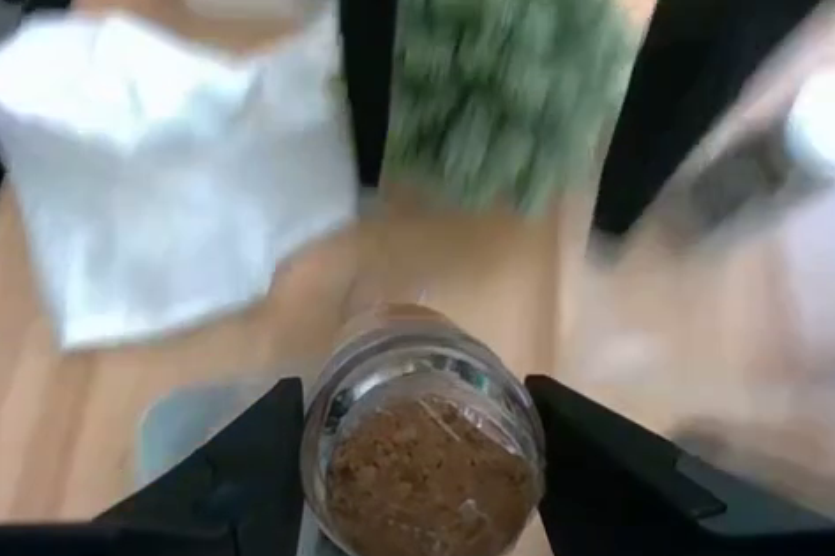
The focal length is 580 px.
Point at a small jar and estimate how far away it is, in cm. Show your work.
Location: (408, 359)
Endpoints: (317, 385), (525, 524)
Apparent size = √((525 − 317)² + (524 − 385)²) = 250 px
Physical size ≈ 3.8 cm
Depth = focal length × physical size ÷ apparent size = 580 × 3.8 ÷ 250 = 8.8 cm
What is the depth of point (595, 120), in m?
0.265
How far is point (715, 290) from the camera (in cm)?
35.5
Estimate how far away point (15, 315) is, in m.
0.337
